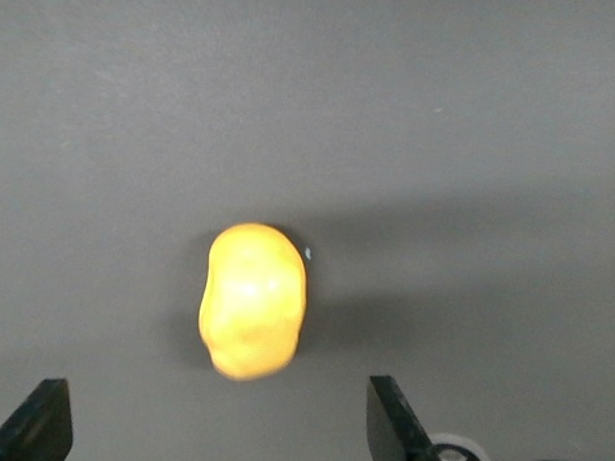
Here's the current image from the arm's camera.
the yellow potato at (252, 307) L/R: right
the yellow potato at (252, 307) camera depth (inches): 11
